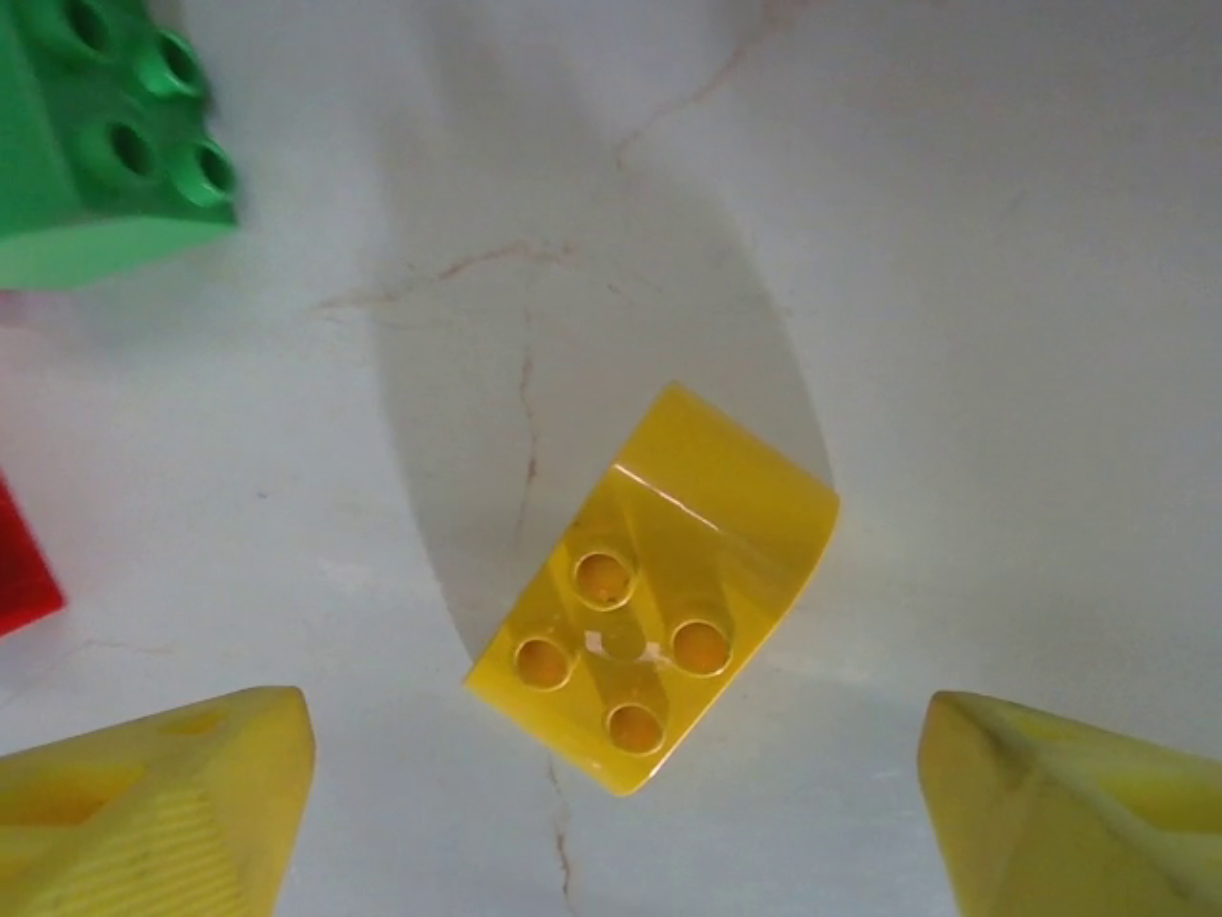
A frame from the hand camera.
If detections are sorted by top-left-origin y in descending order, which comes first, the lone yellow brick near [653, 612] or the green brick near [105, 134]?
A) the green brick
B) the lone yellow brick

B

If the box drawn around the green brick near [105, 134] is expanded until it covers the lone yellow brick near [653, 612] too, which vertical edge of the box stays where it was, the left or right one?
A) left
B) right

A

Measuring each object's horizontal distance from the right edge of the image, which is farther, the lone yellow brick near [653, 612] or the green brick near [105, 134]?
A) the green brick
B) the lone yellow brick

A

Measuring in pixels up from the bottom edge of the photo, is the lone yellow brick near [653, 612] at a lesser height than the green brick near [105, 134]?
A) no
B) yes

B

